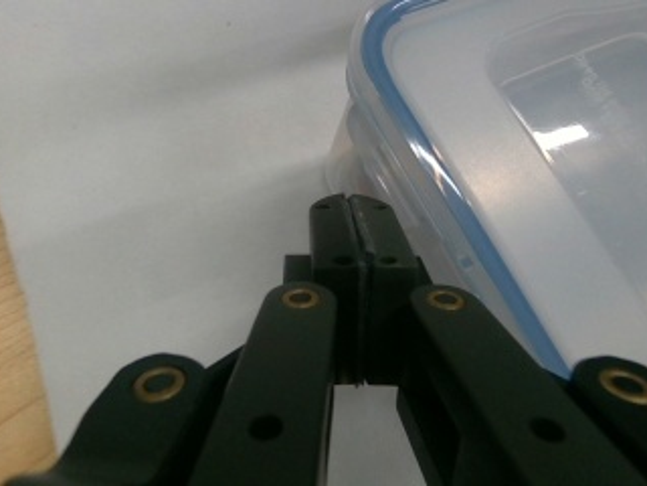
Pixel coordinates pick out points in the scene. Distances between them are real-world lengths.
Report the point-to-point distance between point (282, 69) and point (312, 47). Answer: 0.017 m
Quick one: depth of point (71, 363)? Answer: 0.124 m
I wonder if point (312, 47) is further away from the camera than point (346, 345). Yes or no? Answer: yes
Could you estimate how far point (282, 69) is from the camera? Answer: 0.165 m
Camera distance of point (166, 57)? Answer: 0.157 m
